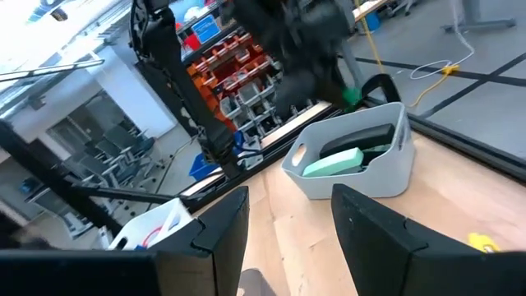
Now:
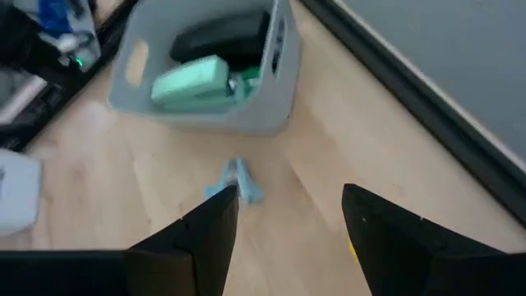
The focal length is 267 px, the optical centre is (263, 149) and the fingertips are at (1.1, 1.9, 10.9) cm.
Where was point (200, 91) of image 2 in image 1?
[341, 169]
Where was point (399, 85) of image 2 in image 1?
[502, 162]
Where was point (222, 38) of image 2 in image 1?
[362, 137]
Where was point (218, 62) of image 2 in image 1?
[358, 149]
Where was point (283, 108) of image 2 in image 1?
[403, 178]
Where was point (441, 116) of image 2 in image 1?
out of view
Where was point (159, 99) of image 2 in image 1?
[308, 175]
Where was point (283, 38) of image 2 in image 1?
[404, 135]
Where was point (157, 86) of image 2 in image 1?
[308, 169]
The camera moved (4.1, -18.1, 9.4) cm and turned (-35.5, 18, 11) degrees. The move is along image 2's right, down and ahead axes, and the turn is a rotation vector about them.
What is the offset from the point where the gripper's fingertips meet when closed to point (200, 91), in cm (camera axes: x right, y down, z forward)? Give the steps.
In image 1: (341, 169)
Lens distortion: small
With the camera's turn undone = (341, 169) rotated by (35.5, -18, -11) degrees = (243, -20)
Shift in y = -20 − 91 = -111 px
Pixels from centre = -20 − 149 = -169 px
Depth = (focal length × move down − pixels from centre × move ahead) / shift = (267 × (-18.1) − (-169) × 9.4) / (-111) = (-4832.7 − (-1588.6)) / (-111) = -3244.1 / (-111) = 29.2 cm
Right of the camera = (x − centre x) × depth / focal length = (200 − 263) × 29.2 / 267 = -6.9 cm
Down from the camera = (y − centre y) × depth / focal length = (91 − 149) × 29.2 / 267 = -6.3 cm
Offset = (right, down, depth) − fingertips = (-6.9, -6.3, 29.2) − (1.1, 1.9, 10.9) = (-8.0, -8.2, 18.3) cm
Between the fingers? no
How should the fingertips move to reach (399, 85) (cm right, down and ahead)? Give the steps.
In image 1: (502, 162)
Lens distortion: small
With the camera's turn undone = (502, 162) rotated by (35.5, -18, -11) degrees = (395, -48)
Shift in y = -48 − 85 = -133 px
Pixels from centre = -48 − 149 = -197 px
Depth = (focal length × move down − pixels from centre × move ahead) / shift = (267 × (-18.1) − (-197) × 9.4) / (-133) = (-4832.7 − (-1851.8)) / (-133) = -2980.9 / (-133) = 22.4 cm
Right of the camera = (x − centre x) × depth / focal length = (399 − 263) × 22.4 / 267 = 11.4 cm
Down from the camera = (y − centre y) × depth / focal length = (85 − 149) × 22.4 / 267 = -5.4 cm
Offset = (right, down, depth) − fingertips = (11.4, -5.4, 22.4) − (1.1, 1.9, 10.9) = (10.3, -7.3, 11.5) cm
Between the fingers? no
